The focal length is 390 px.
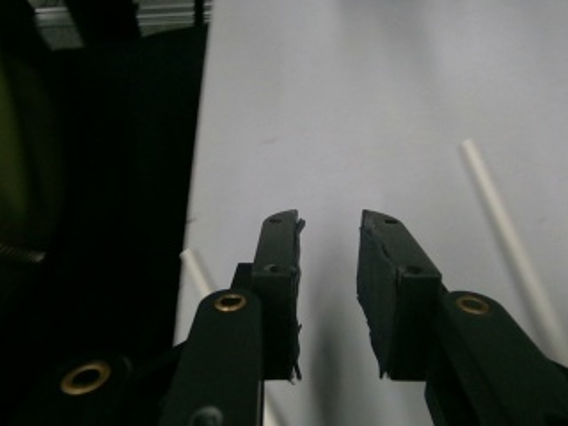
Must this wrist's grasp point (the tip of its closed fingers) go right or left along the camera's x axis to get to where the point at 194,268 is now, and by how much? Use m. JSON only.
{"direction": "left", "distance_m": 0.043}

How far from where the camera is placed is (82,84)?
224 millimetres

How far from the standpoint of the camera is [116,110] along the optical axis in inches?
8.46

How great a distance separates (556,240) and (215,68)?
157 mm

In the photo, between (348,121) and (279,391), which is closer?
(279,391)

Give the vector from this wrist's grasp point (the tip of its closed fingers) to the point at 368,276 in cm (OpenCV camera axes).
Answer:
(0.8, 0.8, -2.4)

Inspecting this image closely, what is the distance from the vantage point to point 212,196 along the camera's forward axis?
0.151 meters

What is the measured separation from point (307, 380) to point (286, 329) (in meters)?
0.058

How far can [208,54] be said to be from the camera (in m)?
0.184

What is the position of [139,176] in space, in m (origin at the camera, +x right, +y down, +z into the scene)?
(-0.073, -0.018, 0.196)

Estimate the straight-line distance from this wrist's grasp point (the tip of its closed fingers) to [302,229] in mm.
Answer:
28

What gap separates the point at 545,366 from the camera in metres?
0.052

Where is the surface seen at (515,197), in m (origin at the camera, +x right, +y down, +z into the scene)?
(0.087, -0.006, 0.143)

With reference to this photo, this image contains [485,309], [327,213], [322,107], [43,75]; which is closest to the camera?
[485,309]

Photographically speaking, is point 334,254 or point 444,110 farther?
point 444,110

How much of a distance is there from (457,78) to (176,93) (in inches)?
5.83

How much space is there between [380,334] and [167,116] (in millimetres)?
177

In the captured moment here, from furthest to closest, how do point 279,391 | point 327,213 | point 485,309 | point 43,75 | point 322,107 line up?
point 43,75, point 322,107, point 327,213, point 279,391, point 485,309

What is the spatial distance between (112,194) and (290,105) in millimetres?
98

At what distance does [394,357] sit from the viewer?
7.3 cm

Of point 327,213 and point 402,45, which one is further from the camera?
point 402,45

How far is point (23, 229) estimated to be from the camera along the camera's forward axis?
0.163 meters

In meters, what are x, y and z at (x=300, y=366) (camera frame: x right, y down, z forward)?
(0.005, 0.049, 0.123)

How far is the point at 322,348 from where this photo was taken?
0.409 ft

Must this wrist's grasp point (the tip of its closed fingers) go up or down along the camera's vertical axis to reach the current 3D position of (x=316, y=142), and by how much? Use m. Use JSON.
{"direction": "up", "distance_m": 0.035}

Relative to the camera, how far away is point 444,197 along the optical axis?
145mm

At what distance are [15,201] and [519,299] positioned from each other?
197mm
